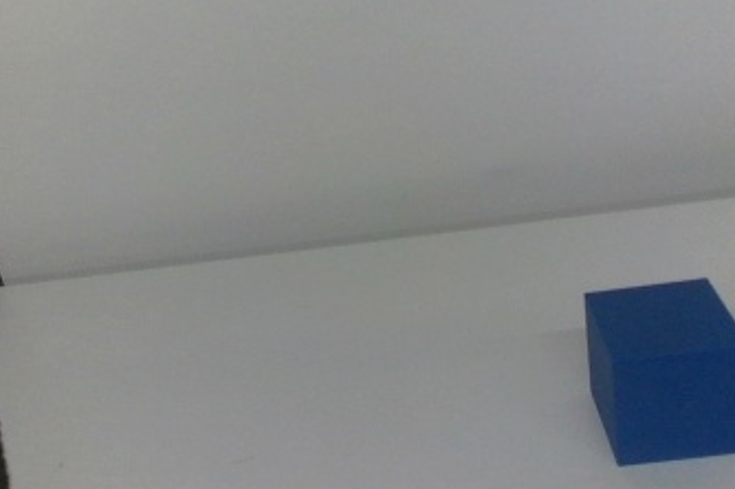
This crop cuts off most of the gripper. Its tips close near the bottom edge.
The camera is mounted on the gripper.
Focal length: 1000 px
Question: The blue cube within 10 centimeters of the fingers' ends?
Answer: No

